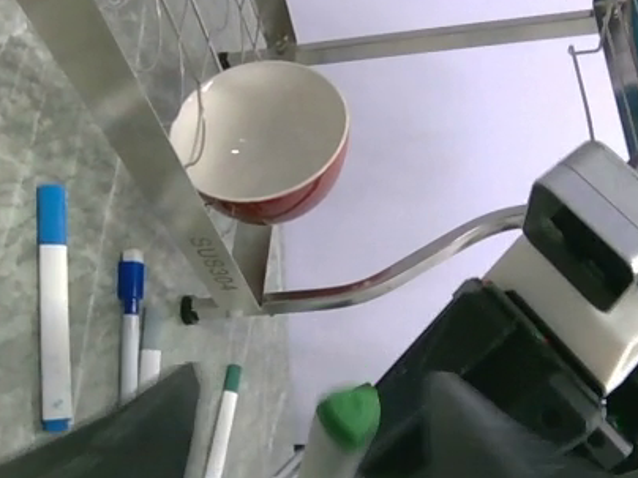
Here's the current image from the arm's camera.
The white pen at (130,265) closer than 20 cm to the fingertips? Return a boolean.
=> false
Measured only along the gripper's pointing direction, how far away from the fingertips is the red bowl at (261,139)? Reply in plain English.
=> Looking down the gripper's axis, the fingertips are behind the red bowl at (261,139) by 27.9 cm.
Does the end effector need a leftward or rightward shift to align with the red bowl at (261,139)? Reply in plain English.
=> To center on the red bowl at (261,139), the arm must translate left.
